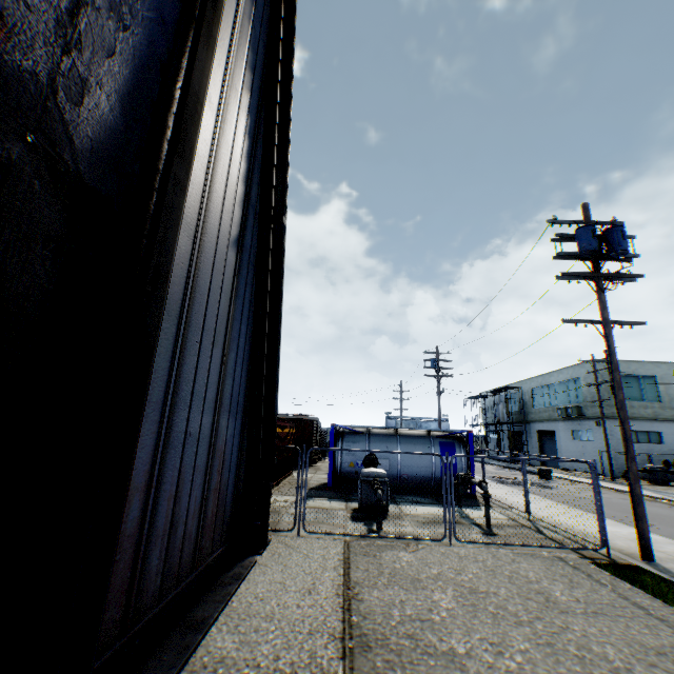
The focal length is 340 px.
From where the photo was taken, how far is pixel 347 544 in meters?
6.52

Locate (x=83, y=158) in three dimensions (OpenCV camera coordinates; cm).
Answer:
(-160, -113, 213)

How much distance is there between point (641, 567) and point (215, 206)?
1131cm

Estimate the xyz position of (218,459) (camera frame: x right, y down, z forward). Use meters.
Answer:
(-1.64, 1.70, 4.66)

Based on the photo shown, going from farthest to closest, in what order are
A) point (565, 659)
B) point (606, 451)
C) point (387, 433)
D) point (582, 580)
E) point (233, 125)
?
point (606, 451) → point (387, 433) → point (582, 580) → point (233, 125) → point (565, 659)

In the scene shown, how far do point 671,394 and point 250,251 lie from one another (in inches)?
1540

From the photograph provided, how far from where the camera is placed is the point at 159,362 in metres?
3.12

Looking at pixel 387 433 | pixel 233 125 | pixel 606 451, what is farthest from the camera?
pixel 606 451

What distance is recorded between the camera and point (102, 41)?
225 centimetres

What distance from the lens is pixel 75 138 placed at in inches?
81.0

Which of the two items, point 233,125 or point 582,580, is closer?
point 233,125

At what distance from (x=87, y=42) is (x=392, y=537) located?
31.7 feet

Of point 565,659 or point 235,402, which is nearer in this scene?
point 565,659

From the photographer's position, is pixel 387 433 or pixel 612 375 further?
pixel 387 433

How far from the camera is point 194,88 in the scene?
3.20 metres

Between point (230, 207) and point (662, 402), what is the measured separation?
1541 inches

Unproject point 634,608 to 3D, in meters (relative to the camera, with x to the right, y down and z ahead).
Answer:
(3.99, 3.64, 4.52)

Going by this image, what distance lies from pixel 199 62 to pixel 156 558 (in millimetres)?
4785

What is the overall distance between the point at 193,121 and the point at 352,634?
5477mm

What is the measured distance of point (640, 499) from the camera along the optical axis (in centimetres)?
831

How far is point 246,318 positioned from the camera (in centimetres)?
571

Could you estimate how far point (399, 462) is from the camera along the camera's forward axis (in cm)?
1602

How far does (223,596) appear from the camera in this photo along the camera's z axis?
165 inches
